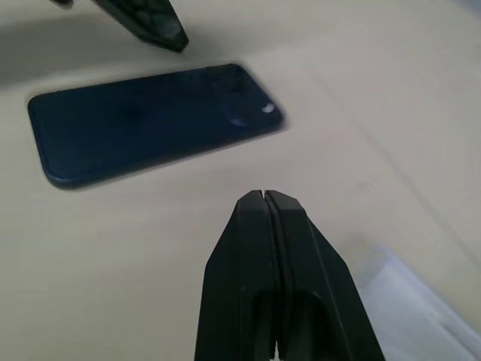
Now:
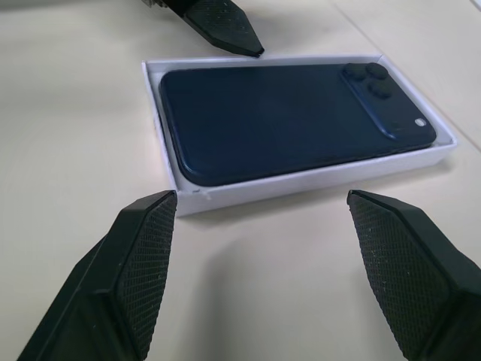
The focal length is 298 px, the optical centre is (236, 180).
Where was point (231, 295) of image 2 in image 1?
out of view
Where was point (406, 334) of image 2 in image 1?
on the gripper
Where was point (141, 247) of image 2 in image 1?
on the gripper
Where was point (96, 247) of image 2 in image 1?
on the gripper
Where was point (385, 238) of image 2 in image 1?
on the gripper
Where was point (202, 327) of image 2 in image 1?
out of view
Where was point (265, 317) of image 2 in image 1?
out of view
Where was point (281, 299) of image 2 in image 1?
out of view
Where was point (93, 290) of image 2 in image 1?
on the gripper
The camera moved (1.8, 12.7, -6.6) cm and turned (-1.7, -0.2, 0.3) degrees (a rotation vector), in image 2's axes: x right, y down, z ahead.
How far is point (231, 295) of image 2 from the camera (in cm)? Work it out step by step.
Same point in image 1: out of view, so can't triangulate
Depth by eye ≈ 13.1 cm
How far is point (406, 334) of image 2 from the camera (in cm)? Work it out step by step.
Same point in image 1: it moves with the camera, so can't triangulate
Depth by eye ≈ 6.9 cm
